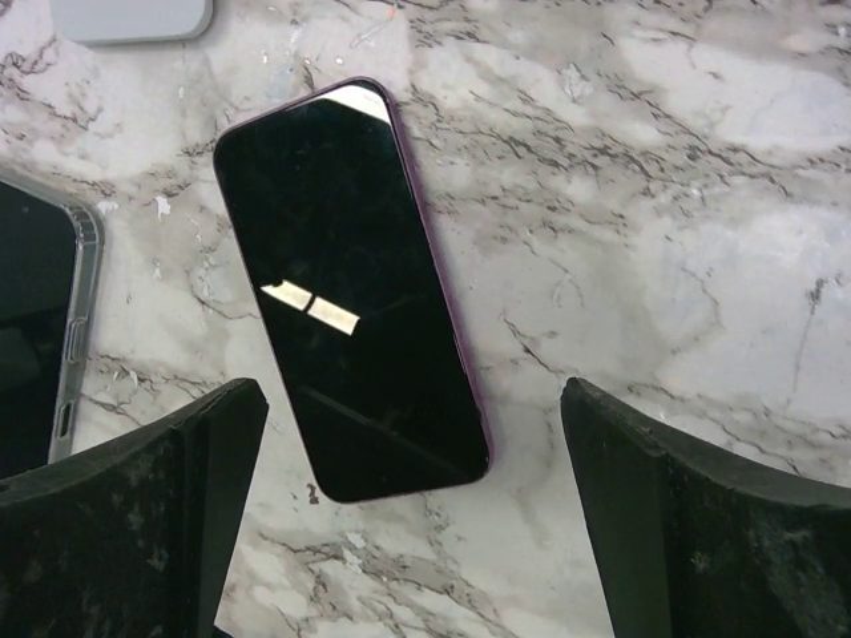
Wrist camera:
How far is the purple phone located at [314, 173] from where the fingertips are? 85 mm
